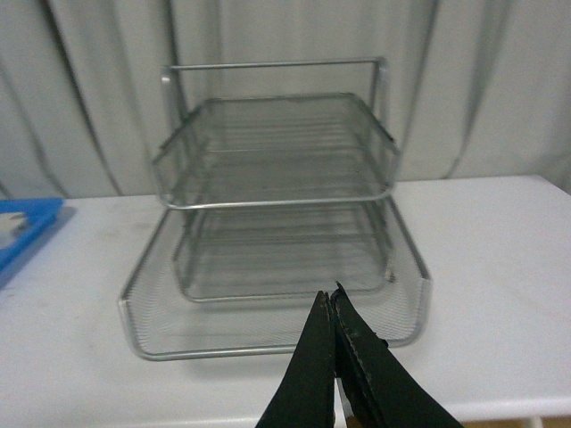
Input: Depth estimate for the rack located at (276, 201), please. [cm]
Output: 35.0 centimetres
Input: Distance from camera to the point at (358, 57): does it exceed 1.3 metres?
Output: no
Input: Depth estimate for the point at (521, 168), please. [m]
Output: 0.690 metres
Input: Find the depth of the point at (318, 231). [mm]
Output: 590 millimetres
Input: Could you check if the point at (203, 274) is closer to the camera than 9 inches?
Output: no
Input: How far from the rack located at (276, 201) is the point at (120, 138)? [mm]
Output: 432 millimetres
